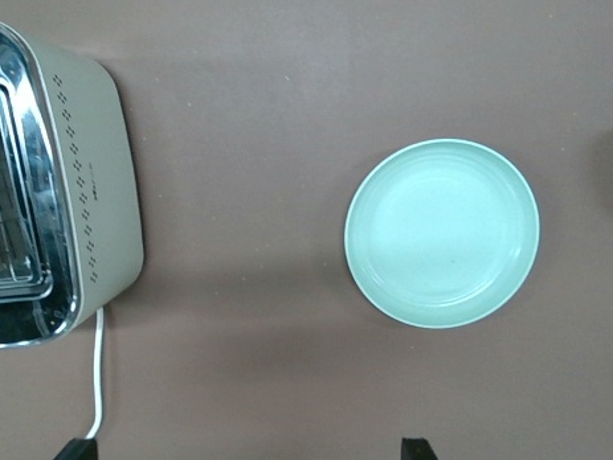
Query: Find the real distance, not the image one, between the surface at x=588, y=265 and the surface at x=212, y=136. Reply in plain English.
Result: The Euclidean distance from the surface at x=588, y=265 to the surface at x=212, y=136 measures 427 millimetres.
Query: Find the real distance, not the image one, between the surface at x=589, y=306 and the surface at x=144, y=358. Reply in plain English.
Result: The Euclidean distance from the surface at x=589, y=306 to the surface at x=144, y=358 measures 504 millimetres.
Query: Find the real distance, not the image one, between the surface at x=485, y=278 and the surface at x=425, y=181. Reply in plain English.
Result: The Euclidean distance from the surface at x=485, y=278 to the surface at x=425, y=181 measures 124 millimetres.
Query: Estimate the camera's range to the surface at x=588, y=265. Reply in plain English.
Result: From where the picture was taken, the surface at x=588, y=265 is about 563 millimetres away.
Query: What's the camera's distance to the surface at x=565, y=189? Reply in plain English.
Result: The range from the camera to the surface at x=565, y=189 is 551 millimetres.
